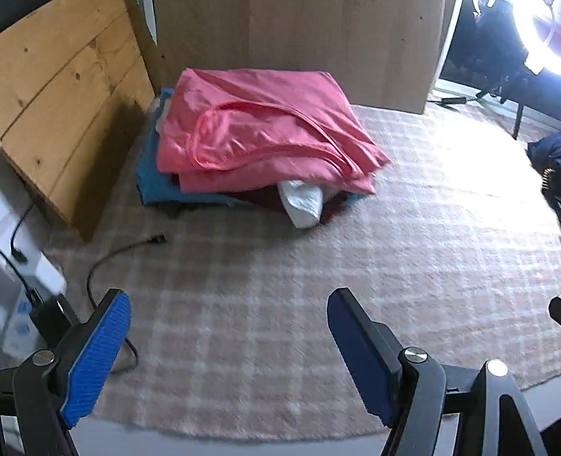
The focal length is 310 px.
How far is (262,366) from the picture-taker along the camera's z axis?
31.0 centimetres

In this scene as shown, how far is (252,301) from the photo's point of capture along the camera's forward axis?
1.151 feet

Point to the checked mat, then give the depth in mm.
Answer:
(260,280), 367 mm

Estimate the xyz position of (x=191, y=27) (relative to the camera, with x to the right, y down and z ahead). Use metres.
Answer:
(-0.160, -0.389, 0.498)

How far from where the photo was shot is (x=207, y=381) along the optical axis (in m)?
0.293

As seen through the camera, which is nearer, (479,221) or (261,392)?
(261,392)

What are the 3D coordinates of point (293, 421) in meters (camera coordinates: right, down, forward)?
(0.020, 0.200, 0.280)

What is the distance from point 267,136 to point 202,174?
3.48 inches

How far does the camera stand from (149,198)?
0.376 metres

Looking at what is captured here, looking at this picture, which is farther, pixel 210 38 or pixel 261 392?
pixel 210 38

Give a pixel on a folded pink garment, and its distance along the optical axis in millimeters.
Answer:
(265, 128), 364 millimeters

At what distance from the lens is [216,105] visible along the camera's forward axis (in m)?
0.372

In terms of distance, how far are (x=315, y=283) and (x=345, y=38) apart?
0.470 m

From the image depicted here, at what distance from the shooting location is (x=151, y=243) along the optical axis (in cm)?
37.6

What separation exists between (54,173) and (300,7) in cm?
50.8

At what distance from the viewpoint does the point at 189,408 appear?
27.4 cm

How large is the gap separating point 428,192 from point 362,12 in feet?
1.185

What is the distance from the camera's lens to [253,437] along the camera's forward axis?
0.265 metres

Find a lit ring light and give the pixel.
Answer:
[559, 16]

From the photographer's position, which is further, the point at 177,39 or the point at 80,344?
the point at 177,39
